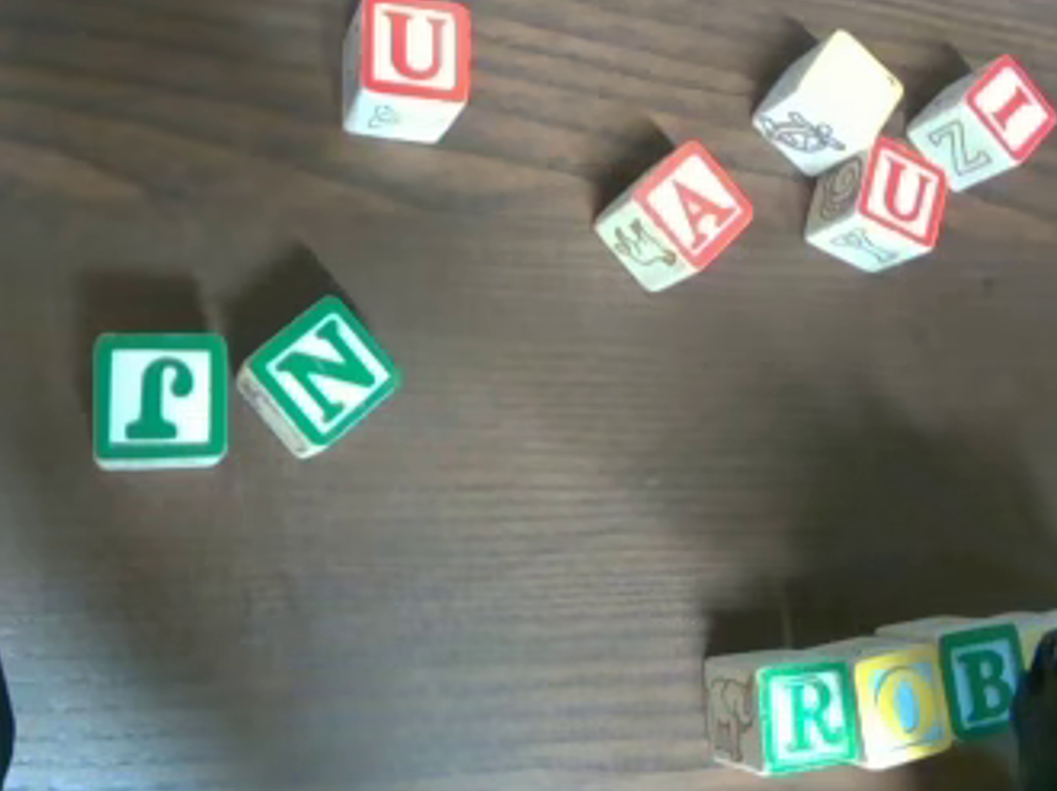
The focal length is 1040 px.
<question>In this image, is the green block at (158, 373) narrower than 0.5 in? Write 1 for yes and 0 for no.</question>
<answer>0</answer>
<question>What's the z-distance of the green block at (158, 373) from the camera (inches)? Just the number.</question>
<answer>9.8</answer>
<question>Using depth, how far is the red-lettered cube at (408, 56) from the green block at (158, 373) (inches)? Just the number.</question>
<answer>4.3</answer>
